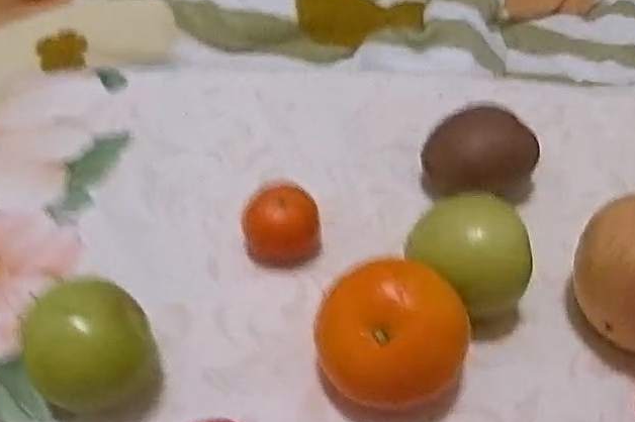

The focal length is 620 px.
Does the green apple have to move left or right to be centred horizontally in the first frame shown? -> left
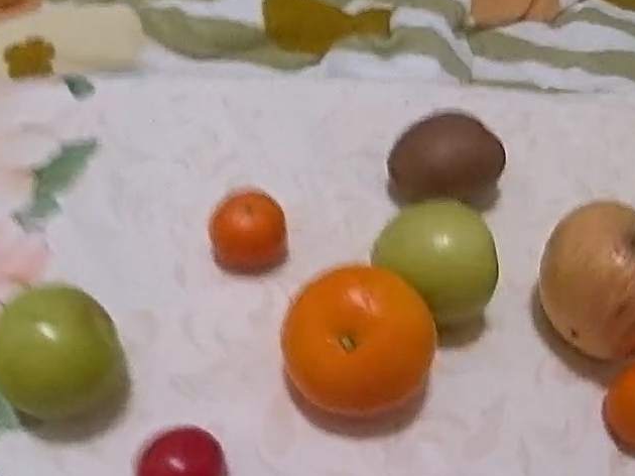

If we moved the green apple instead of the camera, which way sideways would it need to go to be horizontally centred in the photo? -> left
